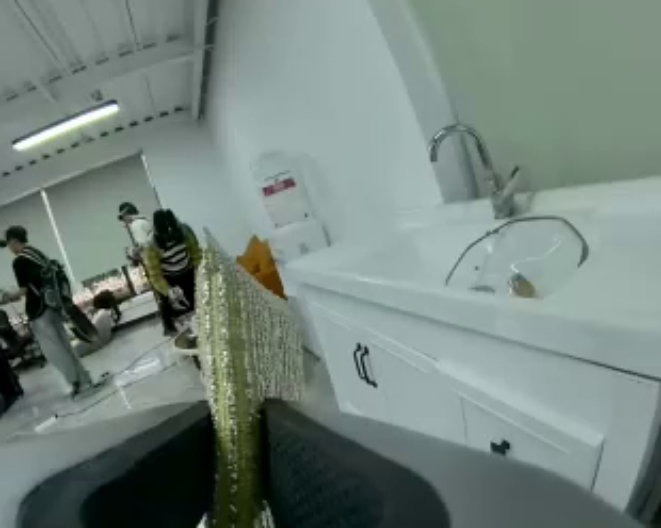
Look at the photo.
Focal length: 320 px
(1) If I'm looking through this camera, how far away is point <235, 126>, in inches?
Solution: 119.3 in
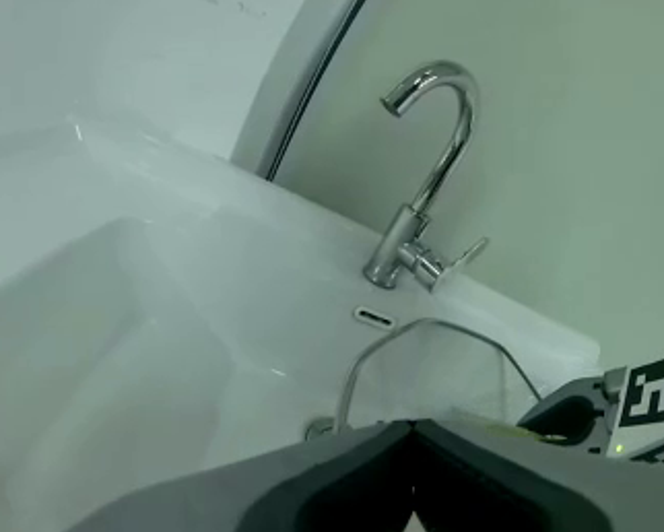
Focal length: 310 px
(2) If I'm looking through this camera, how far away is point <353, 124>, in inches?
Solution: 20.4 in
